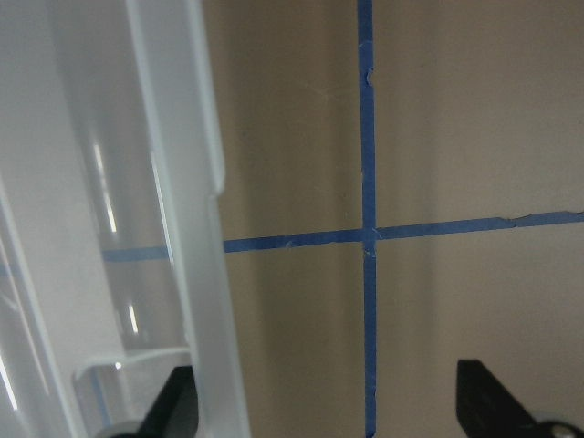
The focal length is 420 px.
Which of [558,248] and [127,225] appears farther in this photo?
[558,248]

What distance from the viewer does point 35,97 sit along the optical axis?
279mm

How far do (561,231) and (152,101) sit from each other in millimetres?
322

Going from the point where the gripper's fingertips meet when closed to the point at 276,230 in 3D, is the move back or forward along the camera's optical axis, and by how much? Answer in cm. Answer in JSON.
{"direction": "forward", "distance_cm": 15.9}

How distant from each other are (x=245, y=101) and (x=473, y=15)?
0.16m

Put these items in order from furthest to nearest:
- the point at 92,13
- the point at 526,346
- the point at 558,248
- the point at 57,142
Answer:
the point at 526,346 > the point at 558,248 > the point at 57,142 > the point at 92,13

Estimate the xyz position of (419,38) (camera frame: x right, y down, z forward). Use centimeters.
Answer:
(8.4, -12.1, 28.4)

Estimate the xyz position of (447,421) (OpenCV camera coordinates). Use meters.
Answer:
(0.140, 0.184, 0.385)

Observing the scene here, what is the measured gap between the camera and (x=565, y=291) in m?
0.35

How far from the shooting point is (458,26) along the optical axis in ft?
0.93

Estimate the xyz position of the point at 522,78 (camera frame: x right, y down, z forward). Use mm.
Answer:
(160, -98, 296)

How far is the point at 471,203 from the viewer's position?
322mm

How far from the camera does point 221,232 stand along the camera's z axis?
31.6 centimetres

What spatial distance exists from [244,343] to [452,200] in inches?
7.85

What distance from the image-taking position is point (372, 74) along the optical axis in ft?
0.95

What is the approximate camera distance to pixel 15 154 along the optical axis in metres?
0.29

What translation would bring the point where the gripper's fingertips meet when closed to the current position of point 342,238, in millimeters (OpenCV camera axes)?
(25, -43, 164)

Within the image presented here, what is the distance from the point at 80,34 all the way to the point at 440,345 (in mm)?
355

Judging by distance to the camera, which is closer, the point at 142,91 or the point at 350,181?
the point at 142,91

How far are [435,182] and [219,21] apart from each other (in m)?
0.19

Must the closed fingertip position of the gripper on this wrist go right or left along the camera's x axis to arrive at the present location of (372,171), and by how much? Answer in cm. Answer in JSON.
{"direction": "right", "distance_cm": 4.6}

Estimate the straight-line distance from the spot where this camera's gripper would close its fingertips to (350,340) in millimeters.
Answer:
200

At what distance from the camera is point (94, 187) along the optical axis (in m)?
0.30

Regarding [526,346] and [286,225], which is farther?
[526,346]

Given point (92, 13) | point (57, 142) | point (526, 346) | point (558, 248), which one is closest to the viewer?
point (92, 13)

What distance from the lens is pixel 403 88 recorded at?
29.3 cm

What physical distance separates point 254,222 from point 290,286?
61 mm
